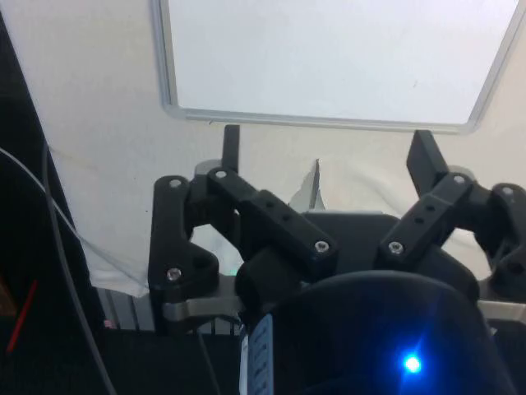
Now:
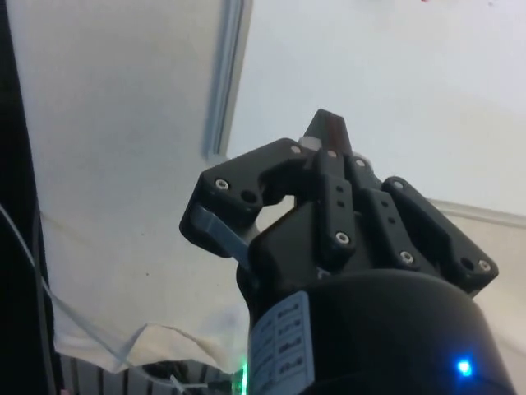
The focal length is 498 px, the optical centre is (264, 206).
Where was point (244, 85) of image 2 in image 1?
[175, 48]
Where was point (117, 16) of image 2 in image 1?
[74, 12]
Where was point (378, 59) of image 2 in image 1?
[266, 14]
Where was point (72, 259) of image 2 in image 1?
[87, 205]
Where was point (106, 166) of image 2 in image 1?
[94, 126]
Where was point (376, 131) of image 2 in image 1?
[282, 69]
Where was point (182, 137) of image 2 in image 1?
[142, 95]
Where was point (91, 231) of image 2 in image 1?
[96, 180]
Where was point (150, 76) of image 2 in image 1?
[108, 52]
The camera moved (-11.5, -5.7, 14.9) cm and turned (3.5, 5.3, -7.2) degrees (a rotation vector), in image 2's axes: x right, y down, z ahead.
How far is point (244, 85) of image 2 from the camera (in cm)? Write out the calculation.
Same point in image 1: (175, 48)
Lens distortion: small
Corrected for the turn = (175, 48) rotated by (-3.5, -5.3, 7.2) degrees = (148, 65)
Parallax in x = 148 - 244 = -96 px
Pixels from centre = 148 - 264 = -116 px
Depth = (focal length * move right - pixels from centre * move ahead) / parallax = (498 * (-11.5) - (-116) * 14.9) / (-96) = (-5727 - (-1728.4)) / (-96) = -3998.6 / (-96) = 41.7 cm
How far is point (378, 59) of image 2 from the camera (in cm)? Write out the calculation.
Same point in image 1: (266, 14)
Lens distortion: small
Corrected for the turn = (266, 14) rotated by (-3.5, -5.3, 7.2) degrees = (242, 47)
Parallax in x = 242 - 378 = -136 px
Pixels from centre = 242 - 264 = -22 px
Depth = (focal length * move right - pixels from centre * move ahead) / parallax = (498 * (-11.5) - (-22) * 14.9) / (-136) = (-5727 - (-327.8)) / (-136) = -5399.2 / (-136) = 39.7 cm
